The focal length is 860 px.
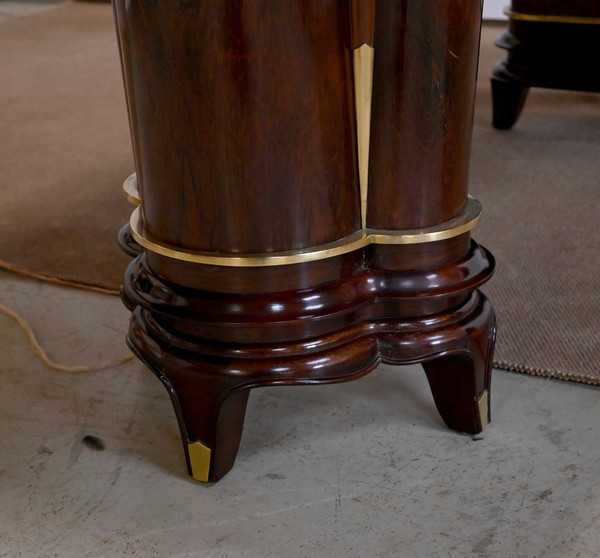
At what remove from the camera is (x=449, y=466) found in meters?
1.11

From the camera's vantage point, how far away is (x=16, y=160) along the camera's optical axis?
2.32 metres

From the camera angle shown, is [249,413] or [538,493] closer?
[538,493]

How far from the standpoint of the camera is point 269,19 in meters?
0.86

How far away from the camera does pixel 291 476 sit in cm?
110

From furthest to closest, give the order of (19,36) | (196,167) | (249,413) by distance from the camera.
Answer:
(19,36)
(249,413)
(196,167)

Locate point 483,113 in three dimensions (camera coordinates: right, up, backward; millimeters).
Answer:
(579, 522, -2715)

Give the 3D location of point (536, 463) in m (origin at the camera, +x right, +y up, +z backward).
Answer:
(0.31, -0.24, -1.11)

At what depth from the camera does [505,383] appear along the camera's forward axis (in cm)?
130

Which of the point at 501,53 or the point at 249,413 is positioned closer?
the point at 249,413

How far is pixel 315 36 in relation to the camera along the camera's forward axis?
2.89 feet

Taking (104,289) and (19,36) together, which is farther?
(19,36)

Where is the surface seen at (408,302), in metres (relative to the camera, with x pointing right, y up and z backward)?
(0.13, -0.03, -1.03)

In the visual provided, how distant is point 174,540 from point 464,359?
0.42 metres

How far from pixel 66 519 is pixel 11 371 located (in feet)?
1.33

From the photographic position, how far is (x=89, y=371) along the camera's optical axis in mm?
1354

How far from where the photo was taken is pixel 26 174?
2.22 meters

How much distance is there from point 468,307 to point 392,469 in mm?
229

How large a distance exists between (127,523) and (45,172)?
1.41 metres

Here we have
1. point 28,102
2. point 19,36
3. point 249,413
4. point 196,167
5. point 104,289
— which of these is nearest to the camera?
point 196,167

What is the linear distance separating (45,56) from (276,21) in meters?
2.94

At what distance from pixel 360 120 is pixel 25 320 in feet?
2.71

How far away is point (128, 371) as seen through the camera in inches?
53.2
